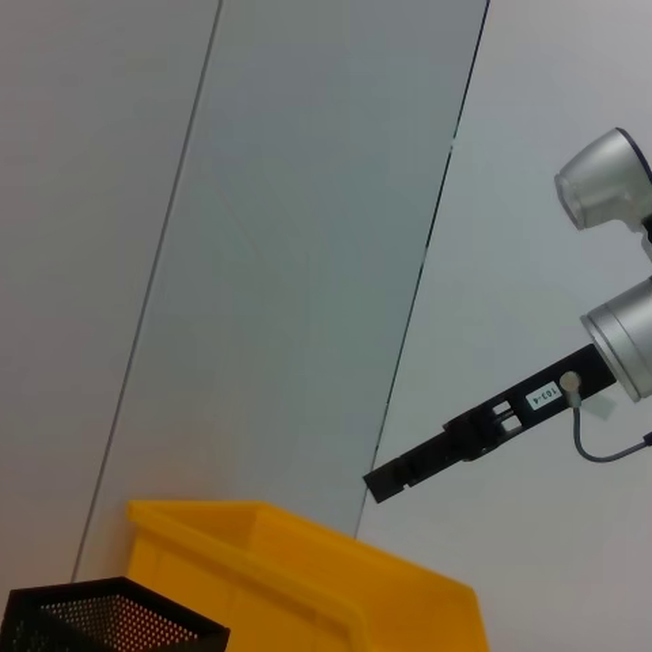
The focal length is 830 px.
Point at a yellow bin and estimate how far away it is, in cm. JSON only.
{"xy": [294, 587], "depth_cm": 45.1}
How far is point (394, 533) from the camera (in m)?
0.83
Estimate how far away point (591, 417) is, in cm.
75.3
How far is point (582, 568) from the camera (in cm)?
74.0
